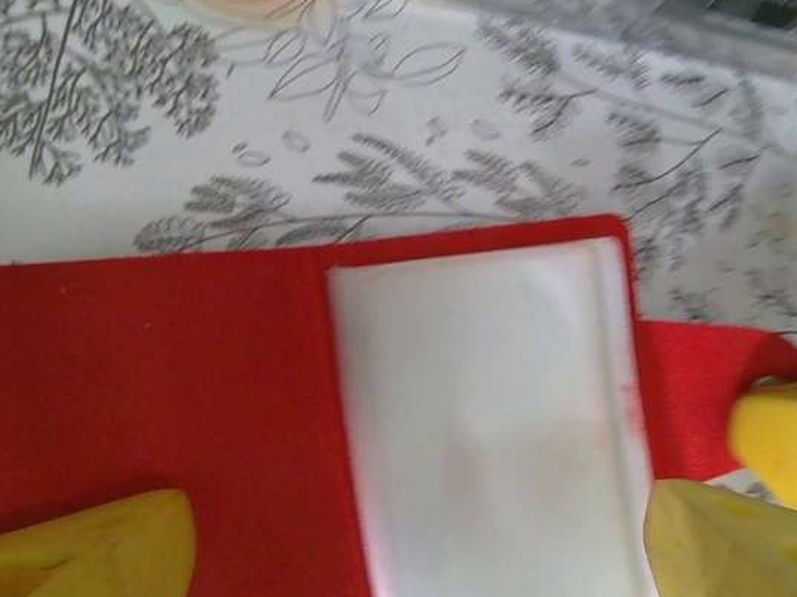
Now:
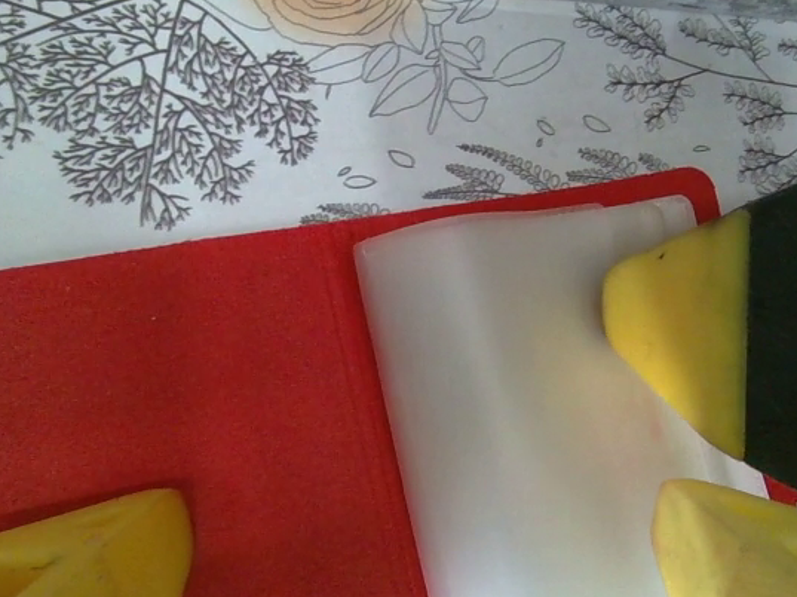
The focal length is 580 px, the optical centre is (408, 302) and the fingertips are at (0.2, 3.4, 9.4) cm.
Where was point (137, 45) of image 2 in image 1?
[39, 1]
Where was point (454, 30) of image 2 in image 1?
[361, 26]
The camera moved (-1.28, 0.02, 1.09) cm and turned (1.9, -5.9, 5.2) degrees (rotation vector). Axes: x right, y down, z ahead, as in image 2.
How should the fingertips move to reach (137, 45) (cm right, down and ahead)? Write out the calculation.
Same point in image 1: (39, 1)
Lens distortion: small
Corrected for the turn = (39, 1) rotated by (-1.9, 5.9, -5.2) degrees = (100, 71)
Parallax in x = 100 - 137 = -37 px
Pixels from centre = 100 - 408 = -308 px
Depth = (focal length × move right - pixels from centre × move ahead) / parallax = (580 × (-1.28) - (-308) × 1.09) / (-37) = (-742.4 - (-335.72)) / (-37) = -406.68 / (-37) = 11.0 cm
Right of the camera = (x - centre x) × depth / focal length = (137 - 408) × 11.0 / 580 = -5.1 cm
Down from the camera = (y - centre y) × depth / focal length = (45 - 302) × 11.0 / 580 = -4.9 cm
Offset = (right, down, depth) - fingertips = (-5.1, -4.9, 11.0) - (0.2, 3.4, 9.4) = (-5.3, -8.3, 1.6) cm
Is that point where the fingertips would close? no
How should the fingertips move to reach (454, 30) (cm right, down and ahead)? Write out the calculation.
Same point in image 1: (361, 26)
Lens distortion: small
Corrected for the turn = (361, 26) rotated by (-1.9, 5.9, -5.2) degrees = (398, 53)
Parallax in x = 398 - 454 = -56 px
Pixels from centre = 398 - 408 = -10 px
Depth = (focal length × move right - pixels from centre × move ahead) / parallax = (580 × (-1.28) - (-10) × 1.09) / (-56) = (-742.4 - (-10.9)) / (-56) = -731.5 / (-56) = 13.1 cm
Right of the camera = (x - centre x) × depth / focal length = (454 - 408) × 13.1 / 580 = 1.0 cm
Down from the camera = (y - centre y) × depth / focal length = (30 - 302) × 13.1 / 580 = -6.1 cm
Offset = (right, down, depth) - fingertips = (1.0, -6.1, 13.1) - (0.2, 3.4, 9.4) = (0.8, -9.5, 3.7) cm
Is that point where the fingertips would close? no
